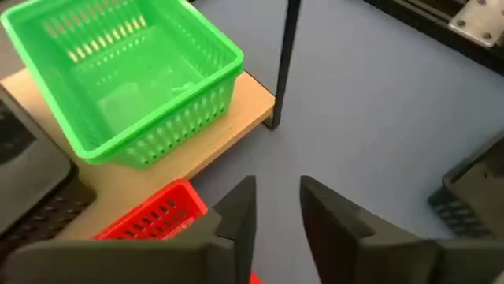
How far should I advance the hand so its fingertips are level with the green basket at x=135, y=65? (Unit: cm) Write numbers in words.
sixteen centimetres
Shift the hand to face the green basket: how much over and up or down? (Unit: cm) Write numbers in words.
twelve centimetres left, then four centimetres up
